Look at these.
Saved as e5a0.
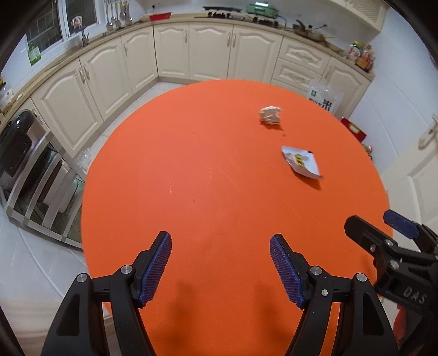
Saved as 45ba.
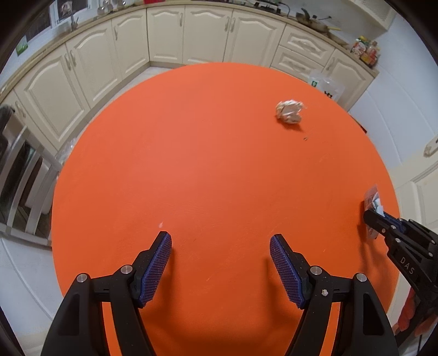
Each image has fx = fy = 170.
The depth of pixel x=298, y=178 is 206 mm.
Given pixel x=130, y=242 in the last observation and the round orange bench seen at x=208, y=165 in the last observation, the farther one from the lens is the round orange bench seen at x=208, y=165 in the last observation.
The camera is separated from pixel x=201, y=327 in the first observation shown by 161 mm.
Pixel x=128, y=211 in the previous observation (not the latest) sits 224 mm from the camera.
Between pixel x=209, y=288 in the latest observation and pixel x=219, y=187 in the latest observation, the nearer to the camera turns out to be pixel x=209, y=288 in the latest observation.
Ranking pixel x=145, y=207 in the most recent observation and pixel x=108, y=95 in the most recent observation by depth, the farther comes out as pixel x=108, y=95 in the most recent observation.
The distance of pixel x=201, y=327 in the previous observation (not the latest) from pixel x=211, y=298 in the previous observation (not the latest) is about 42 mm.
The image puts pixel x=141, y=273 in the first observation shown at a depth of 76 mm.
